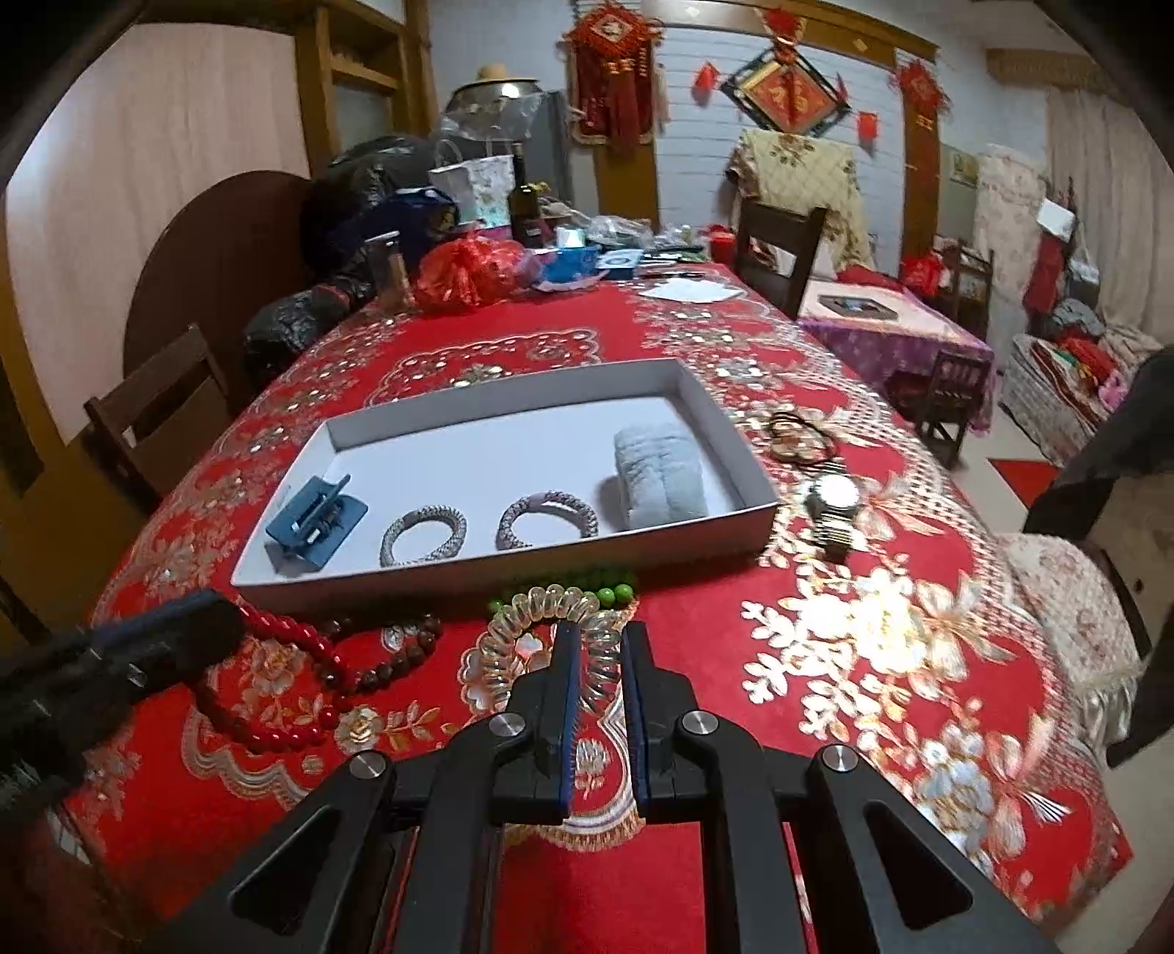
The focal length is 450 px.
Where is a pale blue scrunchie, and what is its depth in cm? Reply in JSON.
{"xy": [658, 461], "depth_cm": 26.1}
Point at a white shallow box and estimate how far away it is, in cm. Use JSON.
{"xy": [486, 445], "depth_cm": 36.0}
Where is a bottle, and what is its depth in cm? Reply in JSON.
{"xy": [523, 200], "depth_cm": 84.3}
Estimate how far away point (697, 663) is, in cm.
20.4
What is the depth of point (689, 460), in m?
0.257
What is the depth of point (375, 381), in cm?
52.2
